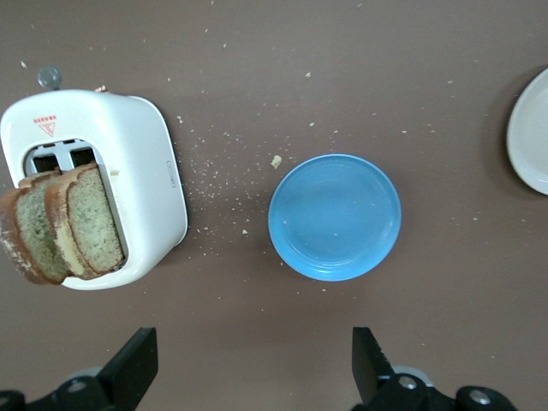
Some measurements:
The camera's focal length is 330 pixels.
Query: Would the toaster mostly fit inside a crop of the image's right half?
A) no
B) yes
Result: A)
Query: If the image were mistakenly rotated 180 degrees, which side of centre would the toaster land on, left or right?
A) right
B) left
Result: A)
